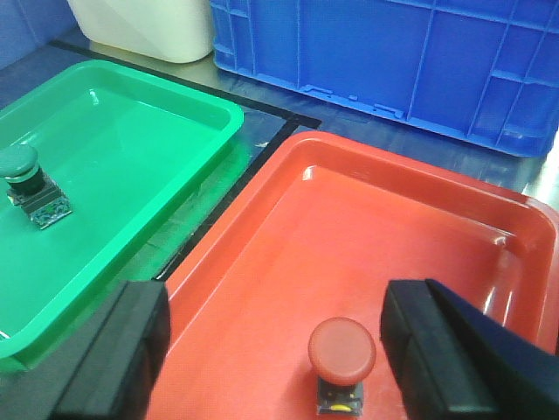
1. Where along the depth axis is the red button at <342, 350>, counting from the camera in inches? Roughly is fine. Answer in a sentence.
The distance from the camera to the red button at <342, 350> is 10 inches.
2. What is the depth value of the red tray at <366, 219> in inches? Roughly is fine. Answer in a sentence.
The red tray at <366, 219> lies at roughly 16 inches from the camera.
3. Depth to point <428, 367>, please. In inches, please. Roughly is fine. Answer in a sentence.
Seen from the camera, point <428, 367> lies at a depth of 3 inches.
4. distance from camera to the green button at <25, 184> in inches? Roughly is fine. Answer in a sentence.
The range from the camera to the green button at <25, 184> is 15 inches.
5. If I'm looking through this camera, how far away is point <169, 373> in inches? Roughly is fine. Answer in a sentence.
From the viewpoint of this photo, point <169, 373> is 12 inches away.
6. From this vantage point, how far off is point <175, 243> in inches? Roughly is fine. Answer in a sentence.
By my estimate, point <175, 243> is 16 inches from the camera.
